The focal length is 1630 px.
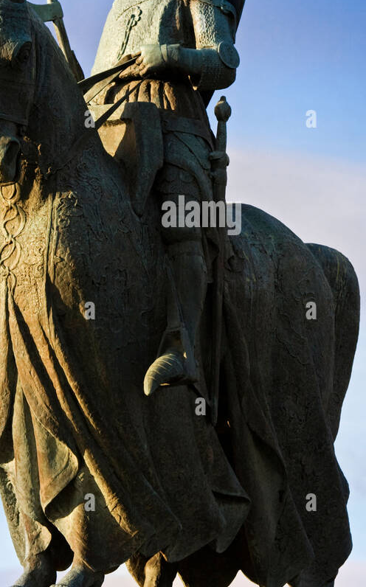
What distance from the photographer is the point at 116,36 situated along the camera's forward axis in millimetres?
12100

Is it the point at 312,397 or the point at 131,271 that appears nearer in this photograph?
the point at 131,271

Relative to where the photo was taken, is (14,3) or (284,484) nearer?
(14,3)

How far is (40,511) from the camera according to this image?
1095 centimetres

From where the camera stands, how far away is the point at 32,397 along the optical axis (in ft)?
34.9

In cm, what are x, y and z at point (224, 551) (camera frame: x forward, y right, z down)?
(1225, 31, 193)

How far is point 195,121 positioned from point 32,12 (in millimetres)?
1684

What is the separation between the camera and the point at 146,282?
10.8 meters

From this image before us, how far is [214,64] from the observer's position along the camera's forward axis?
1154 cm

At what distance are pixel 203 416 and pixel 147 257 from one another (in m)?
1.24

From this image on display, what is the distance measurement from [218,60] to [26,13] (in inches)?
70.9

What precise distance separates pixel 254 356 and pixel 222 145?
158 centimetres

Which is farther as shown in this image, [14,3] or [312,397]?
[312,397]

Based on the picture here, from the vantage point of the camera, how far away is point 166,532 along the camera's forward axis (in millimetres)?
10986

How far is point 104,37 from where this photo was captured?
1230 centimetres

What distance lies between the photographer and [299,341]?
12.5 metres

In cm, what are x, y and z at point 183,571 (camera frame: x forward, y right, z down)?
(1243, 0, 211)

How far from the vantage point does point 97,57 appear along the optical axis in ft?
40.6

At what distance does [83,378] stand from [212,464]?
151cm

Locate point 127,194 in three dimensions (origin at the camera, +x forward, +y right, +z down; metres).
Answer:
(10.85, -0.37, -0.66)

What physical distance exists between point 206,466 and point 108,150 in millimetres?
2319
